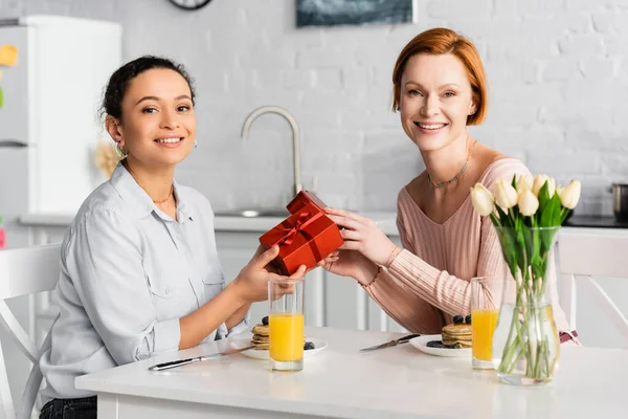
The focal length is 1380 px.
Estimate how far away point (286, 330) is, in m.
2.243
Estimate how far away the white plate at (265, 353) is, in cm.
238.9
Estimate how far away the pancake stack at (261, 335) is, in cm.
235.5
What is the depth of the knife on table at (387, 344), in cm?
245.8
